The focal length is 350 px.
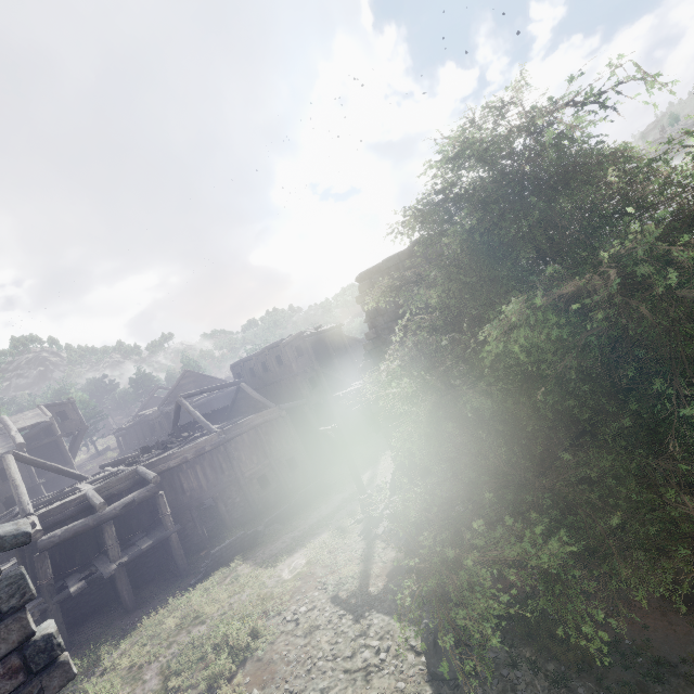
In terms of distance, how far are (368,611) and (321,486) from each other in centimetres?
1161

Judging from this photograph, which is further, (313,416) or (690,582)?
(313,416)

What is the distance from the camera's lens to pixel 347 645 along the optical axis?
9.56 metres

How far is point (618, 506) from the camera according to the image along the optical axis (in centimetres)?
441

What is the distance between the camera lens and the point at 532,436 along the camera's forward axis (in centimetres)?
649

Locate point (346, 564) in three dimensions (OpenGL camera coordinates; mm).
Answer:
(-21, -8307, -13258)

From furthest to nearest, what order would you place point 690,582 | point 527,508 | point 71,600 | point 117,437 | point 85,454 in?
point 85,454
point 117,437
point 71,600
point 690,582
point 527,508

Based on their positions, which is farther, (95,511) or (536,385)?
(95,511)

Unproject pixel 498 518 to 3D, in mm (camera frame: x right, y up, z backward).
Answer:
(1991, -2262, -4566)

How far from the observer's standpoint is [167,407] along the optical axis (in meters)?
37.0

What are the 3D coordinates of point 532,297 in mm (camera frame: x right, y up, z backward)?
(2349, 623, -4383)

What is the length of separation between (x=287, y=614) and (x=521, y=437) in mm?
10391

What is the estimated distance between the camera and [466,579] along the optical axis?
150 inches

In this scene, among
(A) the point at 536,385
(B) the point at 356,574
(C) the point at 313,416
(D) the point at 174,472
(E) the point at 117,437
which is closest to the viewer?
(A) the point at 536,385

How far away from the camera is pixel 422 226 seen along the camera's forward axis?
23.9 feet

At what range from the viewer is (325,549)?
14.9 m

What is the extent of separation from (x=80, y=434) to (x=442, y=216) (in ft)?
124

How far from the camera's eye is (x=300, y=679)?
352 inches

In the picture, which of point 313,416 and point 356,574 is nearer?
point 356,574

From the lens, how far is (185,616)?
1318cm

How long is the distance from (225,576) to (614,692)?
14.0 metres

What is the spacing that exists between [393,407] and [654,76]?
43.8ft

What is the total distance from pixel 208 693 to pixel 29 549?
457 inches
